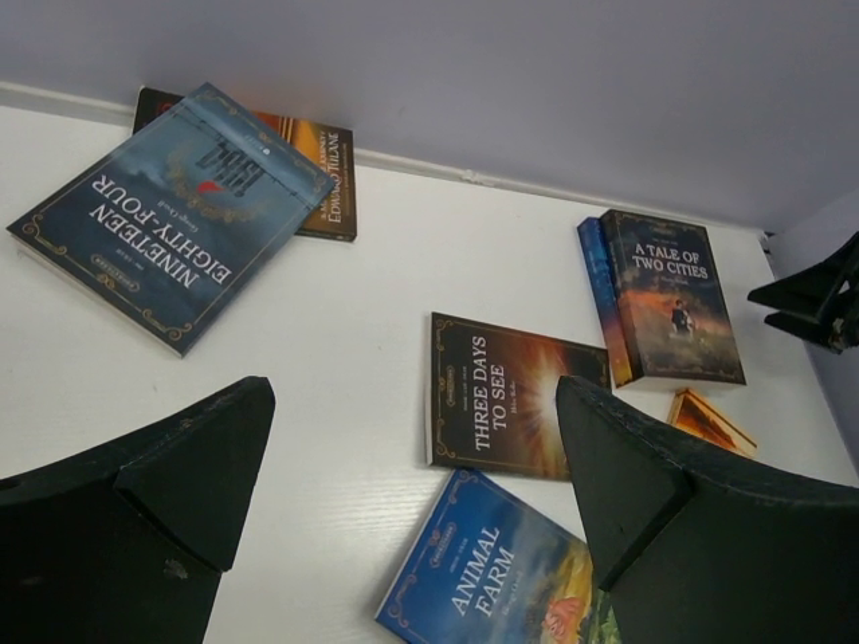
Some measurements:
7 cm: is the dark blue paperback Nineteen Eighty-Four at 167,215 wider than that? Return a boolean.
True
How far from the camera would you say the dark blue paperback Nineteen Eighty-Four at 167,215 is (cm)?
The camera is 41.4 cm from the dark blue paperback Nineteen Eighty-Four at 167,215.
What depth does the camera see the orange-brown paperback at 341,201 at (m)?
The orange-brown paperback at 341,201 sits about 0.506 m away.
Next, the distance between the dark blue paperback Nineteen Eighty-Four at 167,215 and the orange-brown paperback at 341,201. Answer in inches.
Estimated: 6.2 in.
